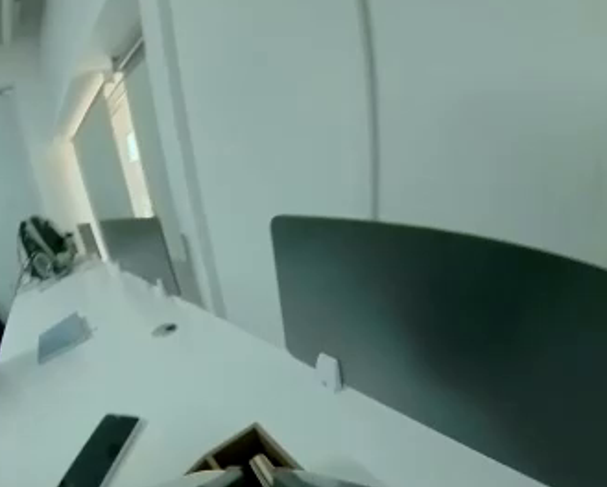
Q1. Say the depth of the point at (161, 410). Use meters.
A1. 0.353m

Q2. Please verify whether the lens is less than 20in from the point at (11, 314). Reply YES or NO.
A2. NO

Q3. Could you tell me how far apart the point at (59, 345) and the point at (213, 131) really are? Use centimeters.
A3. 68.2cm

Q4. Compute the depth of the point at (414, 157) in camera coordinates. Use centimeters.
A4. 37.7cm

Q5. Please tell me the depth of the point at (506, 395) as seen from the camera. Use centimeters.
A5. 23.2cm

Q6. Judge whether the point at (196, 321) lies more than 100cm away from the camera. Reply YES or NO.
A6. NO

